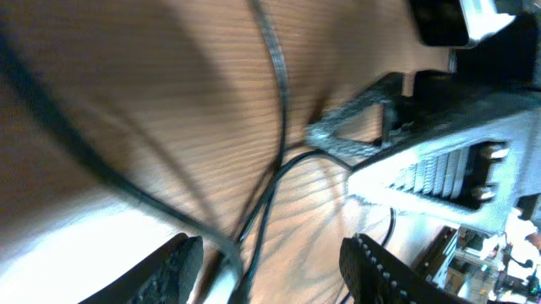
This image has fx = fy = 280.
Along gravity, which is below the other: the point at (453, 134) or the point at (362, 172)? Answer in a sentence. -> Of the point at (453, 134) and the point at (362, 172), the point at (362, 172) is lower.
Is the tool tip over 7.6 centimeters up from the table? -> No
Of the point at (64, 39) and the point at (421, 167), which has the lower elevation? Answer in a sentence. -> The one that's lower is the point at (64, 39).
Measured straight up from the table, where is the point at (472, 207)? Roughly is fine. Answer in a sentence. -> The point at (472, 207) is 10 centimeters above the table.
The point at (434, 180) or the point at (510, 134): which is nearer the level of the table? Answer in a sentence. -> The one that's lower is the point at (434, 180).
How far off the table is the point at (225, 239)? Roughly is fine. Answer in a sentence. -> Relative to the table, the height of the point at (225, 239) is 0 centimeters.
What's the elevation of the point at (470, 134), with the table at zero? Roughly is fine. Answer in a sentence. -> Measured up from the table, the point at (470, 134) is at 9 centimeters.
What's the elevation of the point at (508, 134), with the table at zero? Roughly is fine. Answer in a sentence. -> Relative to the table, the height of the point at (508, 134) is 10 centimeters.
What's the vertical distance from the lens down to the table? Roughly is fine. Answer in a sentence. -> The lens's height over the table is 12 centimeters.
